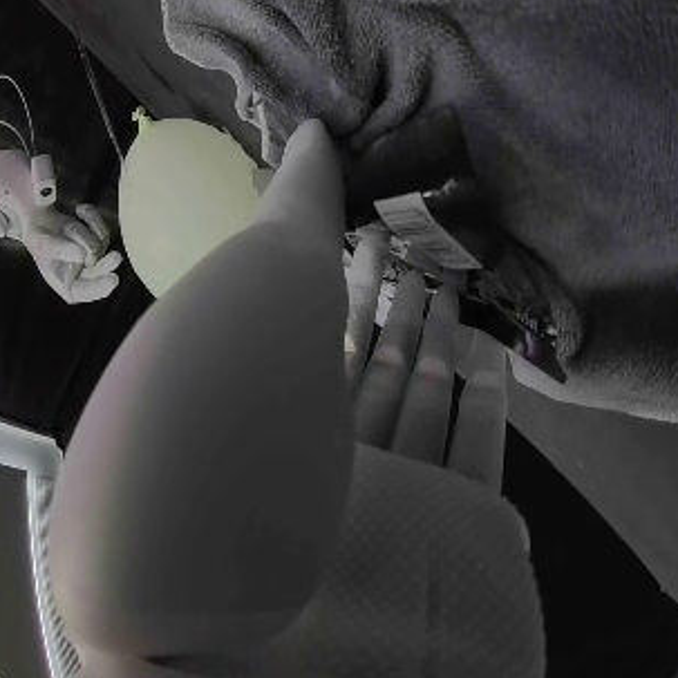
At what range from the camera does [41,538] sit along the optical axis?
88.4 cm

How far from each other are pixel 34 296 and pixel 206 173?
1393 mm

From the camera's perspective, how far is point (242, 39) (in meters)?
0.10

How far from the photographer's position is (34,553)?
0.81m

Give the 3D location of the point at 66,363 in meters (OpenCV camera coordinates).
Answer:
(-1.401, 0.157, 1.152)

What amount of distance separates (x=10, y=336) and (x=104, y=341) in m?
0.51

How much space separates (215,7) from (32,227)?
1.301 feet

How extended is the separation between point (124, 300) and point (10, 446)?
1.00 meters

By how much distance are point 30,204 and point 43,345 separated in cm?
131.5

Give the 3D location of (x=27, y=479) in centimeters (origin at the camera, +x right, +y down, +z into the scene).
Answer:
(-155.7, 68.9, 97.2)

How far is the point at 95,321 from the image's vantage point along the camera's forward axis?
3.846ft

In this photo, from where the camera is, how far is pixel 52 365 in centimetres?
110.2

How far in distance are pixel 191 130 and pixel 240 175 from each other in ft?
0.20

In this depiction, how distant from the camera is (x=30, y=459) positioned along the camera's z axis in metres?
1.04

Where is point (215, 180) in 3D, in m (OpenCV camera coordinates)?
(-0.114, -0.121, 0.252)

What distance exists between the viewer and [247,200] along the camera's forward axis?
27.4 centimetres

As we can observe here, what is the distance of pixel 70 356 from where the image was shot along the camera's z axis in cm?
115.7

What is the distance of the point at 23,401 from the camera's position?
3.447 ft
